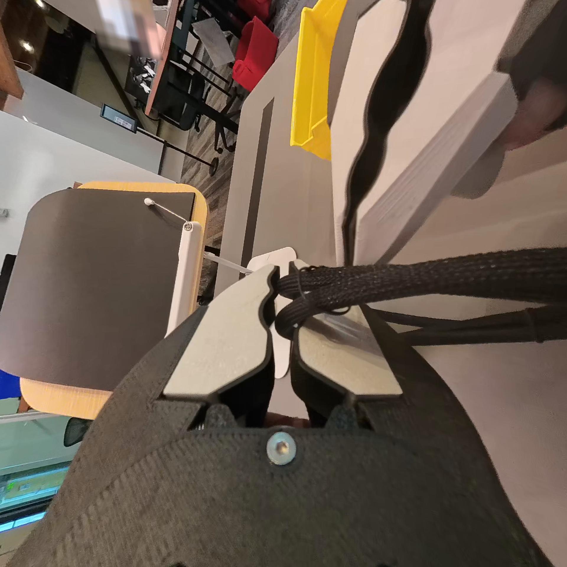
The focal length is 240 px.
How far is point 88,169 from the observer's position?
372.1cm

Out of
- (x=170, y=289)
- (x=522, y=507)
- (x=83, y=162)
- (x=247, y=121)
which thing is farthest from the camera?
(x=83, y=162)

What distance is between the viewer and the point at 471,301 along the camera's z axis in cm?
21.2

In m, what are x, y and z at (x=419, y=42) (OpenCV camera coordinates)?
(0.046, -0.081, 0.080)

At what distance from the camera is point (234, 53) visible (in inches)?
123.51

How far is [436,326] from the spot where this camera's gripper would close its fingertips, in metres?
0.170

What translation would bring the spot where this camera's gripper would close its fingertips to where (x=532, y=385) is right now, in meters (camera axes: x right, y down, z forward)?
(0.183, 0.086, 0.033)

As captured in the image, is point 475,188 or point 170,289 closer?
point 475,188

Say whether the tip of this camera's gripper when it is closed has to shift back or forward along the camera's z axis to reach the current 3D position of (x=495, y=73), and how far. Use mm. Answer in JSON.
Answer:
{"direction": "back", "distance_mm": 88}

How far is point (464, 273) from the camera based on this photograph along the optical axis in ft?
0.165

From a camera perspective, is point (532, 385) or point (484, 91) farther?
point (532, 385)

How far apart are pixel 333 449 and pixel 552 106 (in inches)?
4.35

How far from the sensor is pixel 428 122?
65 mm

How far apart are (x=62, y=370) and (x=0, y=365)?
0.122 metres

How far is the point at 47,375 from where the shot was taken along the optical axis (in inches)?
12.77

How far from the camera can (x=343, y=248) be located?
0.300ft

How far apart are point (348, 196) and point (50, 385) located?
0.449 metres

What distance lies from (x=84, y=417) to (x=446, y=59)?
1.508ft

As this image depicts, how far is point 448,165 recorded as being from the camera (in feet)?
0.214

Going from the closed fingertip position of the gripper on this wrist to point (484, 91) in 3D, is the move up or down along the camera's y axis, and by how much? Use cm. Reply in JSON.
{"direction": "up", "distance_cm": 3.5}

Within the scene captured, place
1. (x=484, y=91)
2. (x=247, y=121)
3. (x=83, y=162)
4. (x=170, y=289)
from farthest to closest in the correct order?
1. (x=83, y=162)
2. (x=247, y=121)
3. (x=170, y=289)
4. (x=484, y=91)

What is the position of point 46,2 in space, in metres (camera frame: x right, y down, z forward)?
(-4.789, -5.684, 4.807)

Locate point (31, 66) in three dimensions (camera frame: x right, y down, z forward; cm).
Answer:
(-522.0, -450.4, 492.6)

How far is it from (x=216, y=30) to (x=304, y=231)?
11.648ft

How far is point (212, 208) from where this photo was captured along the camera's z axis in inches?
115.67

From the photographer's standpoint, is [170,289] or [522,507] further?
[170,289]

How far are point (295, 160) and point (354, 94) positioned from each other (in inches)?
16.19
